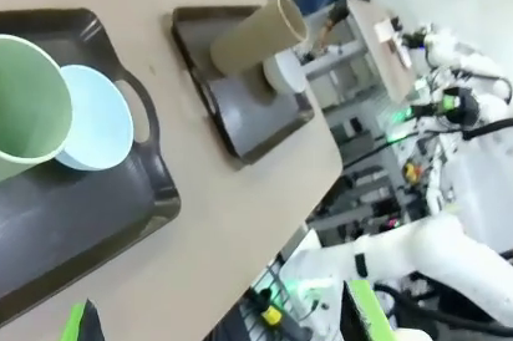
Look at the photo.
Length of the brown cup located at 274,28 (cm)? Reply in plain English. Estimated 17 centimeters.
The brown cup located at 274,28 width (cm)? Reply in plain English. Approximately 7 centimeters.
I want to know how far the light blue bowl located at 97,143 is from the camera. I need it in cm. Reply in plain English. It's 45 centimeters away.
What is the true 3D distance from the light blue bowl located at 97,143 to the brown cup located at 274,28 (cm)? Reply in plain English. Around 38 centimeters, point to point.
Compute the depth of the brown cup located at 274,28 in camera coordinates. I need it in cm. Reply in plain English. I'd estimate 69 centimeters.
